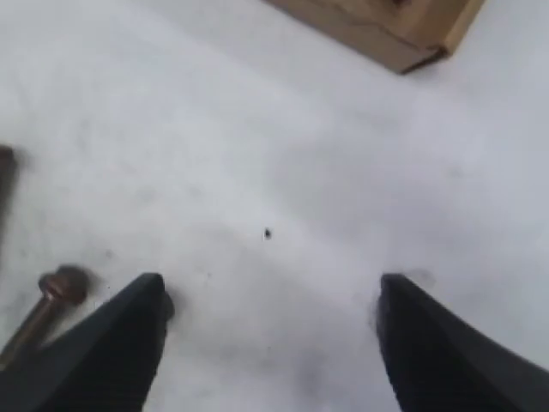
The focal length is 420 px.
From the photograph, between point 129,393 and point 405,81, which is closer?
point 129,393

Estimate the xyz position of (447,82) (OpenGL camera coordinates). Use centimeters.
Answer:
(8.6, 5.2, -21.0)

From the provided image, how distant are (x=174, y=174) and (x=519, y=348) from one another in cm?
19.1

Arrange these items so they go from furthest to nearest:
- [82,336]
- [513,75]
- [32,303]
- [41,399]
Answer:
[513,75] > [32,303] > [82,336] > [41,399]

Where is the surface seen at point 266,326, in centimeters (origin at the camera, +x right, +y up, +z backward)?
(-0.4, -6.6, -20.0)

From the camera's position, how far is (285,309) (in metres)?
0.201

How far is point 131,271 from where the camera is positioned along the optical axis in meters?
0.195

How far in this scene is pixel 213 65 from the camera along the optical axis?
0.199m

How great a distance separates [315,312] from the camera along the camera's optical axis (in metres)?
0.203

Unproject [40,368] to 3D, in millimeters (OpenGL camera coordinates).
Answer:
(-39, -30, -71)

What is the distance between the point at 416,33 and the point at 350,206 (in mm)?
82

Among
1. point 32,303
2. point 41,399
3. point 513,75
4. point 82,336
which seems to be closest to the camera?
point 41,399

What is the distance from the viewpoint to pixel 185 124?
0.197 metres

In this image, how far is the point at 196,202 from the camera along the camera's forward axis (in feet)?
0.648

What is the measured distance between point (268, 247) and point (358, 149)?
0.065 meters

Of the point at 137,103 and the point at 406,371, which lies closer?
the point at 406,371

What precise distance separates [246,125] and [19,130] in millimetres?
102

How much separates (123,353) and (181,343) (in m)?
0.123

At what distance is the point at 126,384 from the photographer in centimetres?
8.4

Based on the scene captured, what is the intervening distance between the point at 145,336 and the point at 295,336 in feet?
0.398

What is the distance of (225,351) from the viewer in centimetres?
19.8

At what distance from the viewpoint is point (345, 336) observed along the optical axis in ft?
0.669

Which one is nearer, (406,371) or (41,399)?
(41,399)
